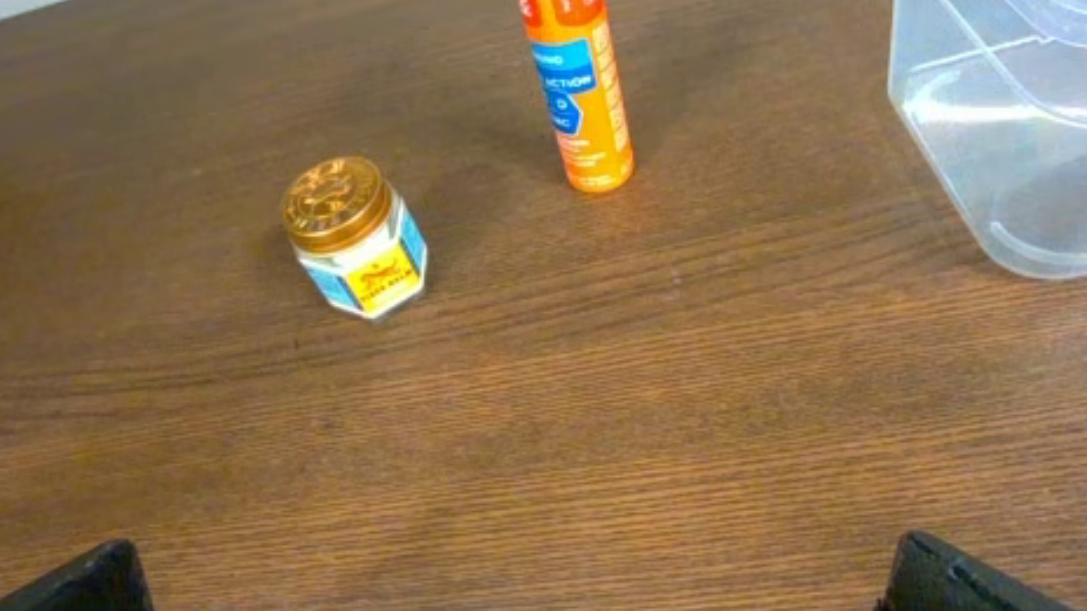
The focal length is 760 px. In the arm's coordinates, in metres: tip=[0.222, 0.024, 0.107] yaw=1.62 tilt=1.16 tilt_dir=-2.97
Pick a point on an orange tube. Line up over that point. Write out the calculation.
Orange tube: at (570, 52)
Spot straight below the gripper: below the image
Error right in the image ≈ 0.003 m
Error up in the image ≈ 0.196 m
Image right, in the arm's axes = (cos(yaw), sin(yaw)) = (cos(1.62), sin(1.62)) = (-0.049, 0.999)
Image up, in the arm's axes = (-sin(yaw), cos(yaw)) = (-0.999, -0.049)
Move = error right × image right + error up × image up = 0.003 × (-0.049, 0.999) + 0.196 × (-0.999, -0.049) = (-0.196, -0.007) m
Goal = tip + move = (0.222, 0.024) + (-0.196, -0.007) = (0.026, 0.017) m
Distance to move = √((-0.196)² + (-0.007)²) = 0.196 m
Lined up before moving (within 0.02 m)? 0.196 ≥ 0.02, so no
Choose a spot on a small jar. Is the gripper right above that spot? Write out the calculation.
Small jar: at (352, 239)
Spot straight below the gripper: below the image
Error right in the image ≈ -0.081 m
Error up in the image ≈ 0.151 m
Image right, in the arm's axes = (cos(yaw), sin(yaw)) = (cos(1.62), sin(1.62)) = (-0.049, 0.999)
Image up, in the arm's axes = (-sin(yaw), cos(yaw)) = (-0.999, -0.049)
Move = error right × image right + error up × image up = -0.081 × (-0.049, 0.999) + 0.151 × (-0.999, -0.049) = (-0.147, -0.088) m
Goal = tip + move = (0.222, 0.024) + (-0.147, -0.088) = (0.075, -0.064) m
Distance to move = √((-0.147)² + (-0.088)²) = 0.171 m
Lined up (within 0.02 m)? 0.171 ≥ 0.02, so no
